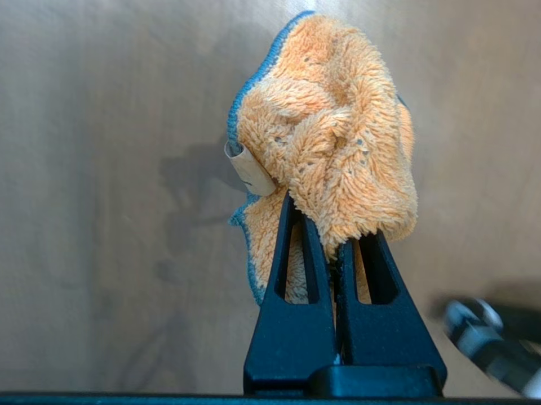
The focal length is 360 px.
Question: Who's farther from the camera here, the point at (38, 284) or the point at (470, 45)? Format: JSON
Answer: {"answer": "point at (38, 284)"}

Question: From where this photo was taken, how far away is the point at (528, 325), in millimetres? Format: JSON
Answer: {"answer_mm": 320}

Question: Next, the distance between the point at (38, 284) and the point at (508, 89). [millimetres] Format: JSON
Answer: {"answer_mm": 444}

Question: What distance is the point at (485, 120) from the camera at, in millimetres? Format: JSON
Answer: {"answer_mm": 298}

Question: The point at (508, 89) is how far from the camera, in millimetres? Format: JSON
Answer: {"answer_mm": 291}

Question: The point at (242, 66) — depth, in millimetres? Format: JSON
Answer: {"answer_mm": 283}

